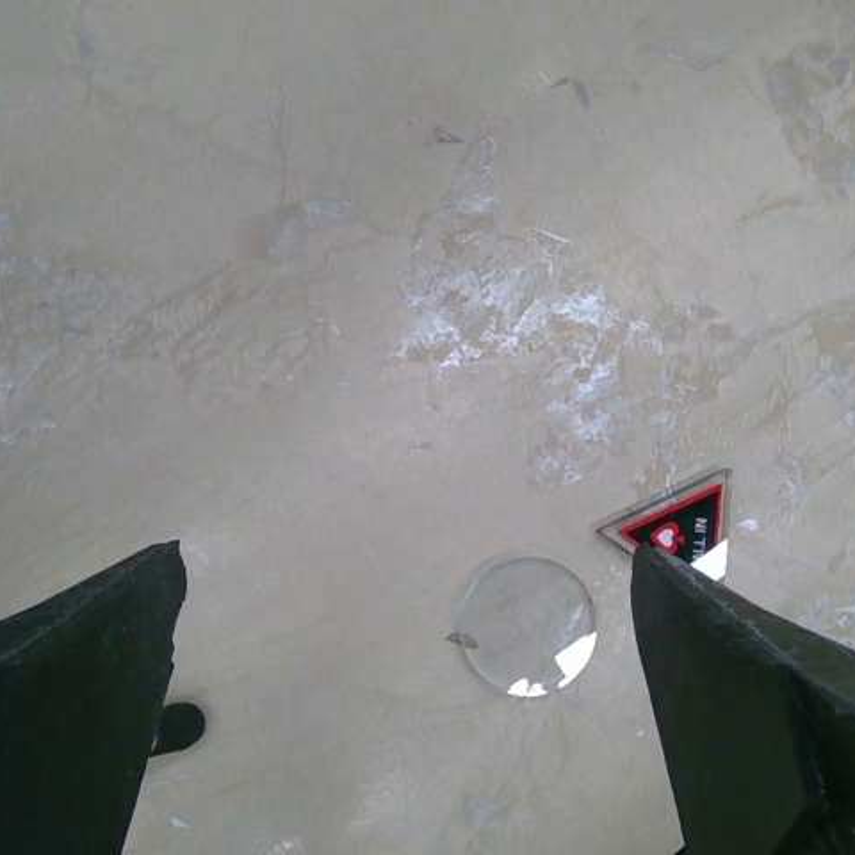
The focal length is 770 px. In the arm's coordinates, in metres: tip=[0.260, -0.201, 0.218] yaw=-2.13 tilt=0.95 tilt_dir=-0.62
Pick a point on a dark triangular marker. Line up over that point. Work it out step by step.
Dark triangular marker: at (674, 521)
Spot straight below the gripper: (385, 534)
Offset right in the picture ≈ 0.135 m
Offset up in the picture ≈ 0.008 m
Picture right, in the arm's axes = (cos(yaw), sin(yaw)) = (cos(-2.13), sin(-2.13)) = (-0.531, -0.848)
Picture up, in the arm's axes = (-sin(yaw), cos(yaw)) = (0.848, -0.531)
Move = offset right * picture right + offset up * picture up = 0.135 * (-0.531, -0.848) + 0.008 * (0.848, -0.531) = (-0.065, -0.119) m
Goal = tip + move = (0.260, -0.201) + (-0.065, -0.119) = (0.195, -0.320) m
Length of the move = sqrt((-0.065)^2 + (-0.119)^2) = 0.136 m
Lined up before the move (within 0.02 m)? 0.136 >= 0.02, so no
